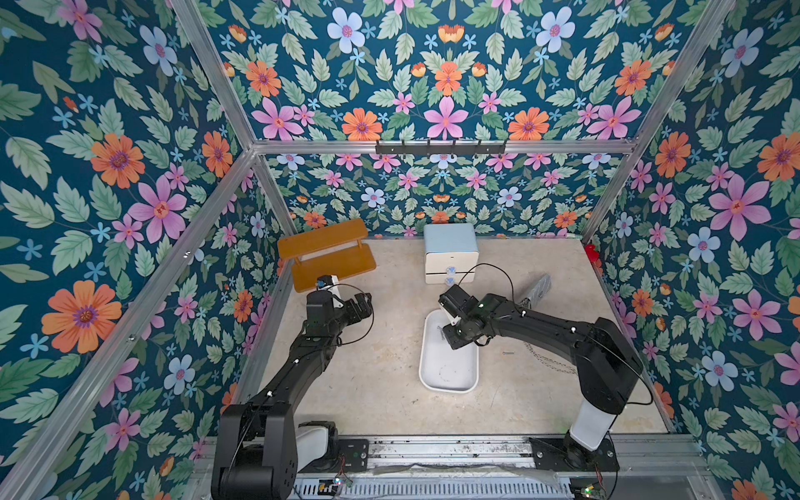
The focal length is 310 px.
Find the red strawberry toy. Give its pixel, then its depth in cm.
(593, 255), 119.5 cm
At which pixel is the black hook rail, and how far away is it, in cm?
(403, 148), 93.3 cm
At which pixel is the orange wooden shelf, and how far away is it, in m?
(360, 259), 1.161 m
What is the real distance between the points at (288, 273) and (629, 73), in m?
1.23
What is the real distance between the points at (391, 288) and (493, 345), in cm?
39.1
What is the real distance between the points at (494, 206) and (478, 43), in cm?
53.9
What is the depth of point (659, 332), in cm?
89.3
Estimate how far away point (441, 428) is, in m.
0.80
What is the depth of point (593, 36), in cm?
74.2
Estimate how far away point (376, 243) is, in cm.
122.9
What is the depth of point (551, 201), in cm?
114.0
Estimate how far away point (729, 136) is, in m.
0.68
